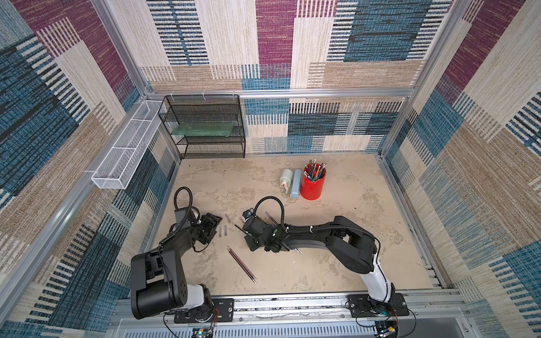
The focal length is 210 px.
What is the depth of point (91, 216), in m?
0.671
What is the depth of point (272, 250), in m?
0.687
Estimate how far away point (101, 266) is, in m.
0.709
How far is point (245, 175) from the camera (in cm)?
114.5
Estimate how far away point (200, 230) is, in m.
0.791
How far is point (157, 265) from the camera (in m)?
0.483
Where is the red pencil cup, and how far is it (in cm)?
(310, 191), 104.0 cm
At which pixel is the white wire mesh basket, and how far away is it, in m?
(115, 171), 0.713 m
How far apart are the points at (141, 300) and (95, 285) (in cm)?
41.8
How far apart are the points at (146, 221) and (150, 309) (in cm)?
62.7
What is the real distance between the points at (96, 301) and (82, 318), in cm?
5.7
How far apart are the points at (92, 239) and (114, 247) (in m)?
0.105
